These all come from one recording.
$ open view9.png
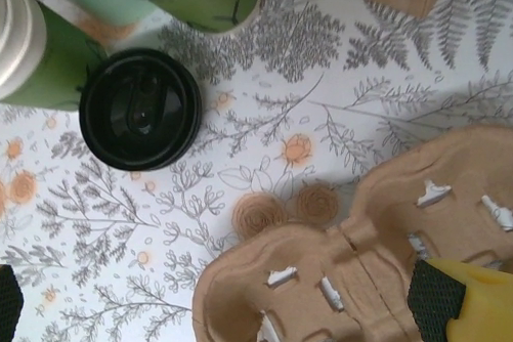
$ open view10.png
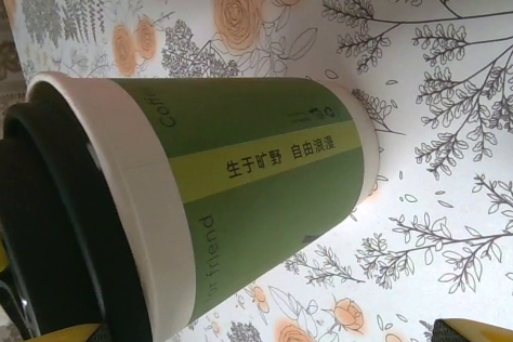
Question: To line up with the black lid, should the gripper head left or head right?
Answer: left

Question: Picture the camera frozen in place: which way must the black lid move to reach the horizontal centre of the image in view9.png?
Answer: right

